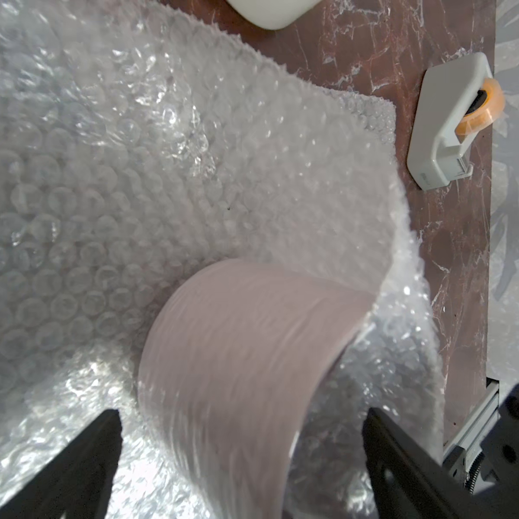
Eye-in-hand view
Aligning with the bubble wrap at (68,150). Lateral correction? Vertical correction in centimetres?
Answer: Translate 6.9 cm to the left and 7.1 cm up.
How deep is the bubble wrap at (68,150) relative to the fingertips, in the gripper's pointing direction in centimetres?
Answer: Around 5.9 cm to go.
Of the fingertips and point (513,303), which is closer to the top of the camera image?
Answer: Point (513,303) is nearer the top of the camera image than the fingertips.
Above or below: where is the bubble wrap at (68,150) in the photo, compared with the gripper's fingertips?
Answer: In the photo, the bubble wrap at (68,150) is above the gripper's fingertips.
